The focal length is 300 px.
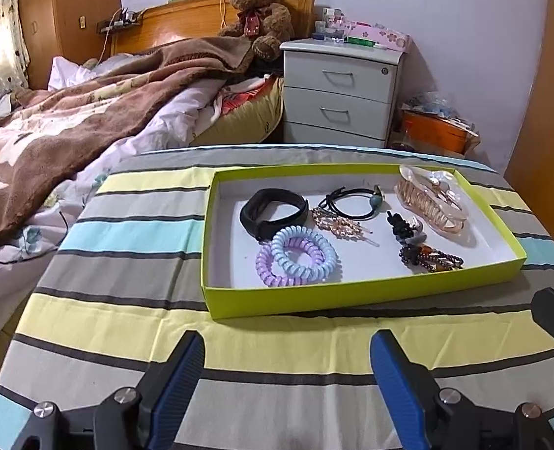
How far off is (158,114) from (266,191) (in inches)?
20.99

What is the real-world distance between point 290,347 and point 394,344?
0.104 m

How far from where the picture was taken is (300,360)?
0.179 meters

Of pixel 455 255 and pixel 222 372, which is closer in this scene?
pixel 222 372

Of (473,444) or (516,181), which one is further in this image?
(516,181)

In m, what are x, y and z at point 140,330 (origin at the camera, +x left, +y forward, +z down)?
(0.100, 0.193, 0.074)

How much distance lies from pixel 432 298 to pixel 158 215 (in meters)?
0.268

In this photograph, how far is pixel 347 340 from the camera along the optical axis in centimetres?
18.9

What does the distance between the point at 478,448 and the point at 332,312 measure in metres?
0.163

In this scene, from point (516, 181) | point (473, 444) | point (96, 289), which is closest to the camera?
point (473, 444)

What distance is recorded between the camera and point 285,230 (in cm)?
24.1

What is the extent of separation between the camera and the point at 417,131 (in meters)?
1.101

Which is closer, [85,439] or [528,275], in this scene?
[85,439]

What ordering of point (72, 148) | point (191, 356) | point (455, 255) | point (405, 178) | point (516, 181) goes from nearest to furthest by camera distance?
point (191, 356), point (455, 255), point (405, 178), point (72, 148), point (516, 181)

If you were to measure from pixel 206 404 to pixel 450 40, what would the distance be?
149.5 centimetres

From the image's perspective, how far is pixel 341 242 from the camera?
25.8 cm

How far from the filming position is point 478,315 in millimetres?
198

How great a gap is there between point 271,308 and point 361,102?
0.928 m

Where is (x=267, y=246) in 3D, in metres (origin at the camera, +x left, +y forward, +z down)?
(0.008, 0.240, 0.017)

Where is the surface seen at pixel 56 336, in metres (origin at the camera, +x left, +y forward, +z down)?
(0.178, 0.183, 0.083)

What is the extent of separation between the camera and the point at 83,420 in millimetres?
60

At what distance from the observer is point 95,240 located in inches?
10.59

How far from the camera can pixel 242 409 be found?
154mm
